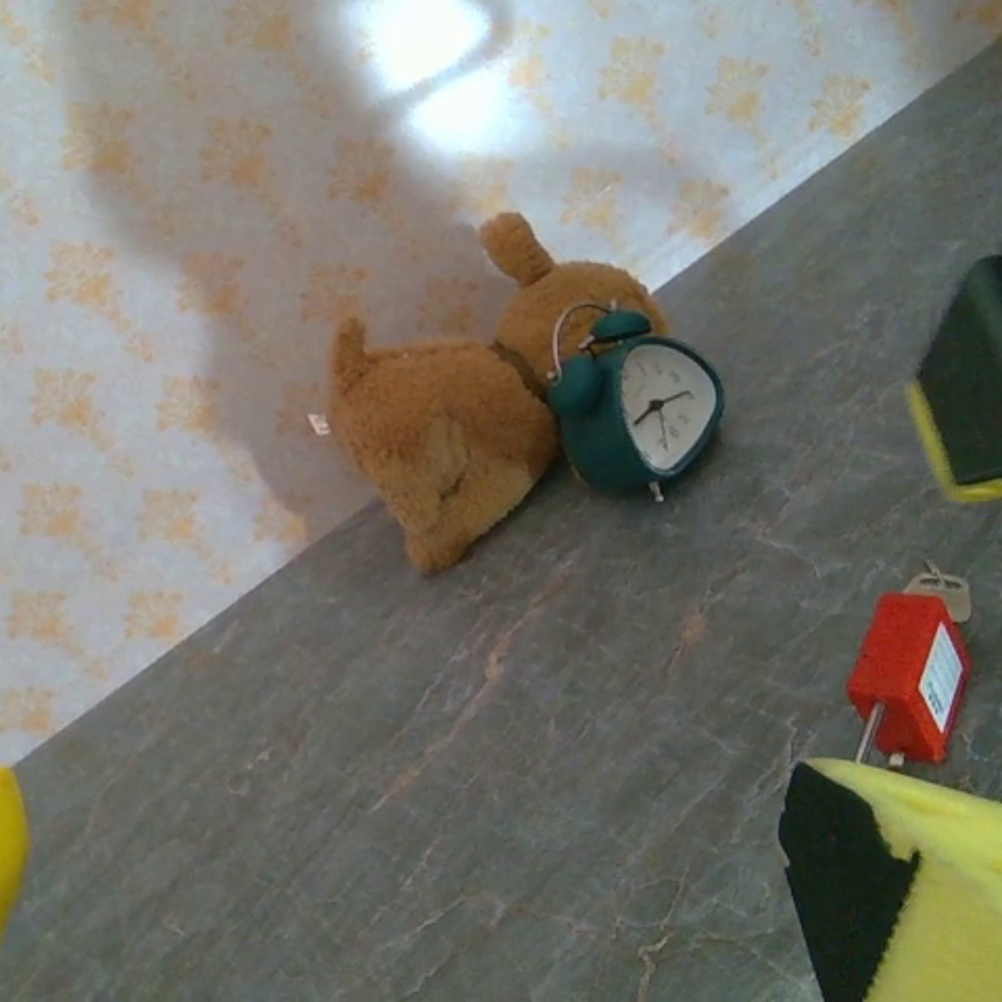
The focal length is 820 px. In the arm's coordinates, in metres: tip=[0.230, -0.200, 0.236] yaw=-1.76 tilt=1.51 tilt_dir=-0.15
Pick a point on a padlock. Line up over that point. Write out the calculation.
Padlock: at (909, 673)
Spot straight below the gripper: below the image
Error right in the image ≈ 0.088 m
Error up in the image ≈ 0.146 m
Image right, in the arm's axes = (cos(yaw), sin(yaw)) = (cos(-1.76), sin(-1.76)) = (-0.188, -0.982)
Image up, in the arm's axes = (-sin(yaw), cos(yaw)) = (0.982, -0.188)
Move = error right × image right + error up × image up = 0.088 × (-0.188, -0.982) + 0.146 × (0.982, -0.188) = (0.127, -0.114) m
New position = tip + move = (0.230, -0.200) + (0.127, -0.114) = (0.357, -0.314) m
Length of the move = √(0.127² + (-0.114)²) = 0.171 m
Lined up to begin with (within 0.02 m)? 0.171 ≥ 0.02, so no
